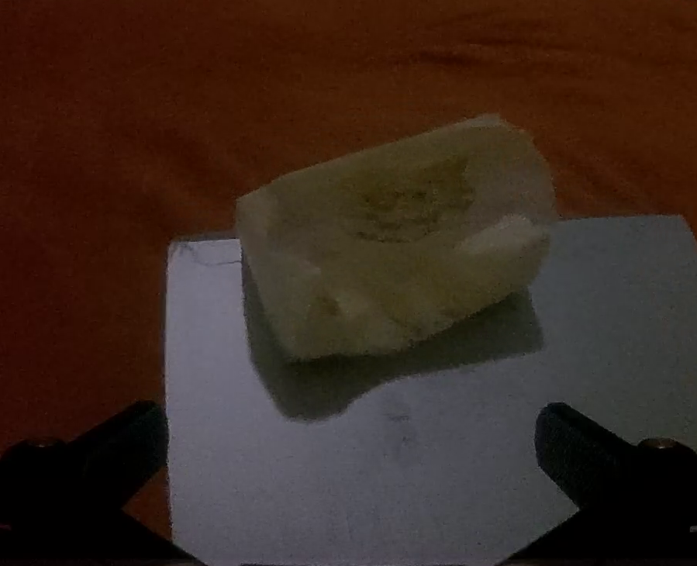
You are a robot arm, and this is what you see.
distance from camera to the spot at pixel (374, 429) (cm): 27.1
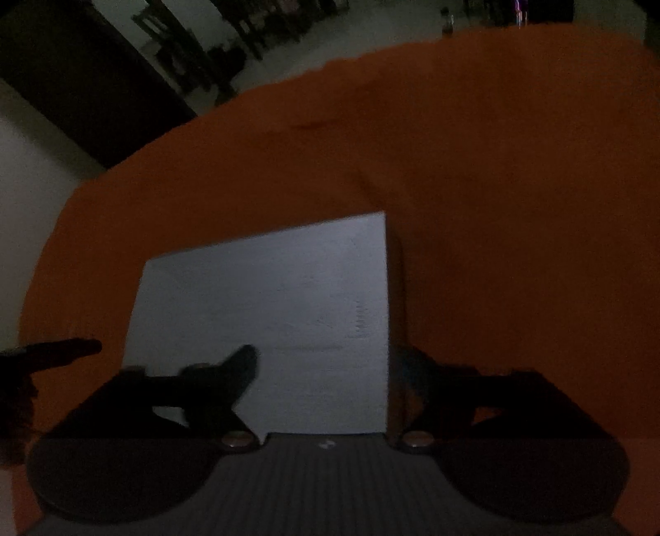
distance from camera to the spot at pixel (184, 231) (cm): 47.0
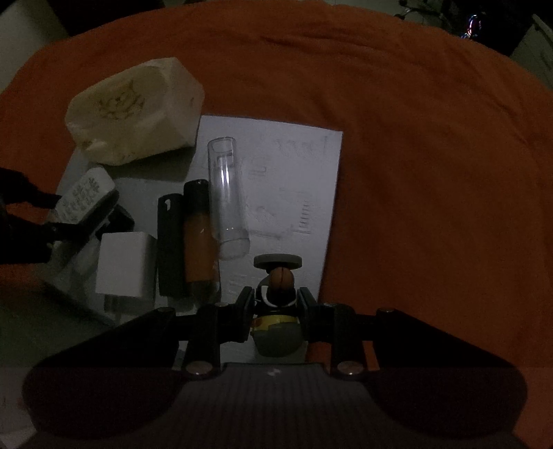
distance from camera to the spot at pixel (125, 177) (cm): 24.9
